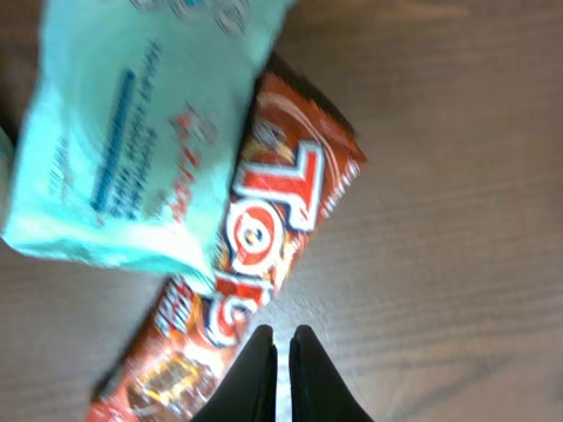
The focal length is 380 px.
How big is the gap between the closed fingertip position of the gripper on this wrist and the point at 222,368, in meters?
0.086

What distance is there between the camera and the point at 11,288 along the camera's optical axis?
16.1cm

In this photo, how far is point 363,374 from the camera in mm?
203

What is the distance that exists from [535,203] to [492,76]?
7.0 cm

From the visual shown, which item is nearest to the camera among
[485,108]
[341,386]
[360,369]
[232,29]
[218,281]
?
[341,386]

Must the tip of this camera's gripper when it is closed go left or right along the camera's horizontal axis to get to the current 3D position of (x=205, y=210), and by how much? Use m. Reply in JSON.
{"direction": "left", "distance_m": 0.026}

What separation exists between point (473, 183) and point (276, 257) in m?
0.106

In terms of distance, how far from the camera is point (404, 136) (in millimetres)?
173

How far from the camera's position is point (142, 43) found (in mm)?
126

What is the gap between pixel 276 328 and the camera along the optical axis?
0.188m

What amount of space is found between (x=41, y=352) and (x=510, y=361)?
0.246 metres

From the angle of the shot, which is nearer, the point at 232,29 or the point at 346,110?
the point at 232,29

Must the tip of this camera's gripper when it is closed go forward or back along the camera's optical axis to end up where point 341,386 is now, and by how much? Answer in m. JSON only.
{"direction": "back", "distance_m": 0.032}

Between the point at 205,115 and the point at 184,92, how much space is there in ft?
0.034

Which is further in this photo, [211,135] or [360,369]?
[360,369]

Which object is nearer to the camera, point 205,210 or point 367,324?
point 205,210

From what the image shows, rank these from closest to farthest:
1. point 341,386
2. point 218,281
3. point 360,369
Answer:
point 341,386
point 218,281
point 360,369

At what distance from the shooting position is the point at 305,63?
15.8 cm

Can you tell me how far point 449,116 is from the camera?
6.85 inches

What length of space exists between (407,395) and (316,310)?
0.260ft

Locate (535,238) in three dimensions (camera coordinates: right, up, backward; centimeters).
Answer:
(13.3, -1.4, -19.9)

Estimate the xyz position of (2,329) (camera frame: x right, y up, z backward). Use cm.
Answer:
(-12.3, -5.3, -16.5)

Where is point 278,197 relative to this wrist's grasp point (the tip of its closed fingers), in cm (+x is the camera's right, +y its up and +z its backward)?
(0.0, 3.9, -5.1)

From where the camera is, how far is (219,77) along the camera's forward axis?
0.131 m

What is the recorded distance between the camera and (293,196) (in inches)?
5.76

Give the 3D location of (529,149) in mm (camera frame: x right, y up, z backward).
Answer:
(121, 30, -185)

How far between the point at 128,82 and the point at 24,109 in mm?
51
